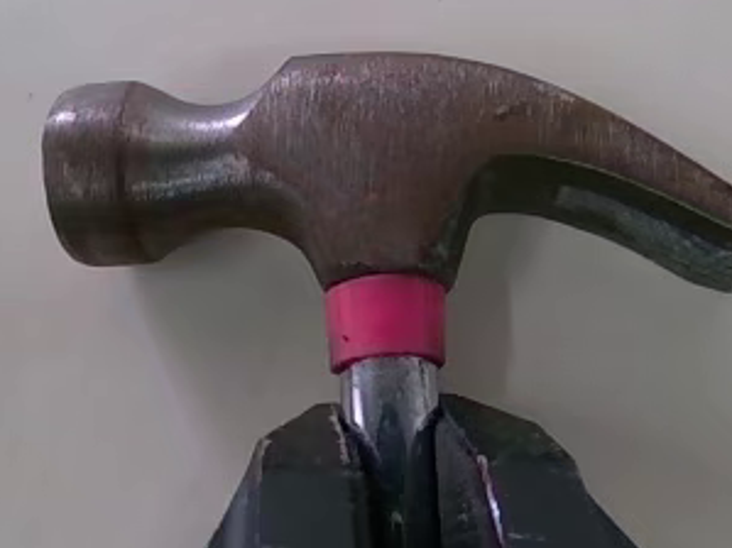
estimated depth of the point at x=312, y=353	11 centimetres
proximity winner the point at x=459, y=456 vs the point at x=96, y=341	the point at x=459, y=456
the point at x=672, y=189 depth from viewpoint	10 centimetres
